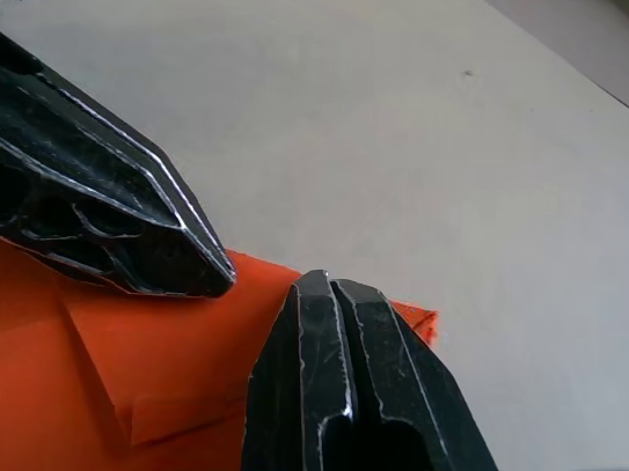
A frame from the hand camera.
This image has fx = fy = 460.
Operator: Who's farther from the camera here, the spot at <421, 190> or the spot at <282, 355>?
Robot: spot at <421, 190>
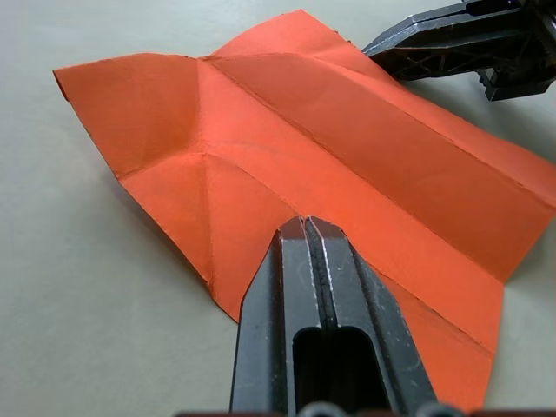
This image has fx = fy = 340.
Operator: Who's farther from the camera here, the spot at <49, 281> or the spot at <425, 81>?
Robot: spot at <425, 81>
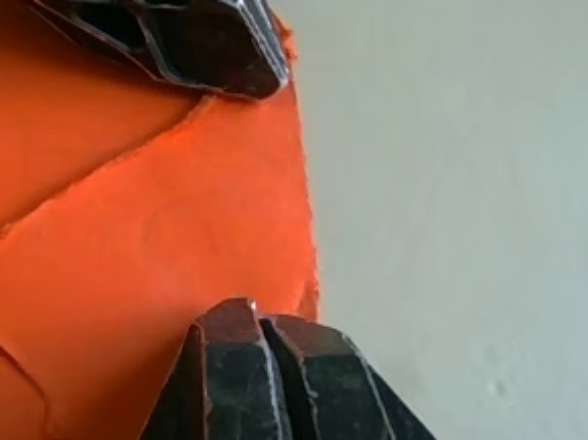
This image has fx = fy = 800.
Operator: Who's farther from the camera here, the spot at <86, 414> or the spot at <195, 116>?
Robot: spot at <195, 116>
